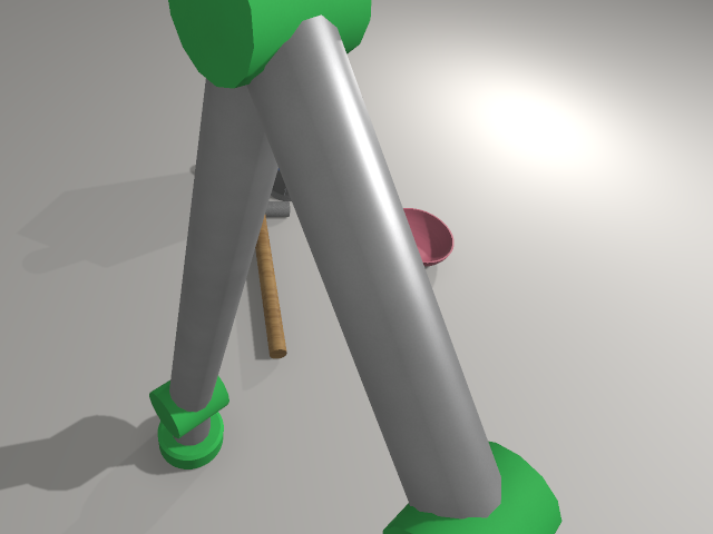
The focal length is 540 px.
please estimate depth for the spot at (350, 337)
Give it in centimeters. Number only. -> 23.2
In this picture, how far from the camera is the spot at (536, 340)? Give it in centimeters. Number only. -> 89.3
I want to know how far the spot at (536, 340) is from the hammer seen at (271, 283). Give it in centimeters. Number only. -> 44.2
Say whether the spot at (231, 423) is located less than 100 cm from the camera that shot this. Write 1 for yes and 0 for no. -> 1
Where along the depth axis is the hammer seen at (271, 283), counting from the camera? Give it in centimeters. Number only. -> 82.6
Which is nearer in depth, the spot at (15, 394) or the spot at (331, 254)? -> spot at (331, 254)
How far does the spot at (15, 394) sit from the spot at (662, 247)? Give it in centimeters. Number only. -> 117.4
